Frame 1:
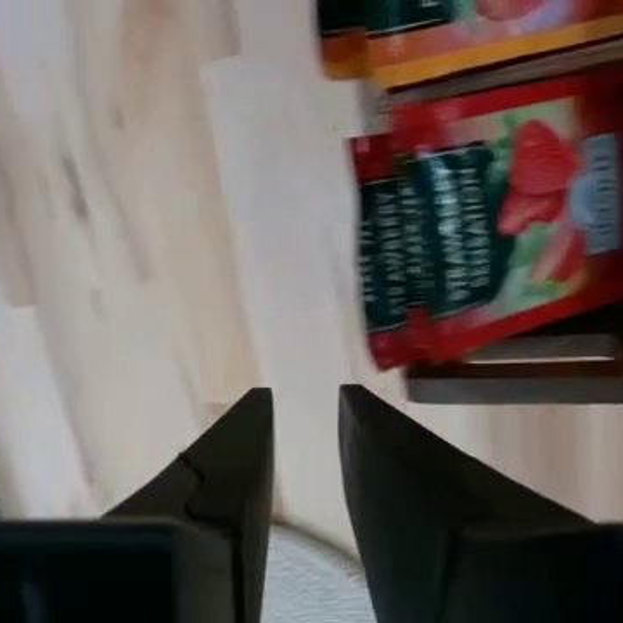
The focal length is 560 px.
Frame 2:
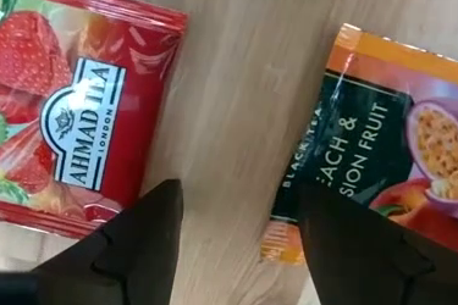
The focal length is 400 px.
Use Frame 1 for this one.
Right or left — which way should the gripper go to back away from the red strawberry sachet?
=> Left
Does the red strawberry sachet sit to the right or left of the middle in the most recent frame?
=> Left
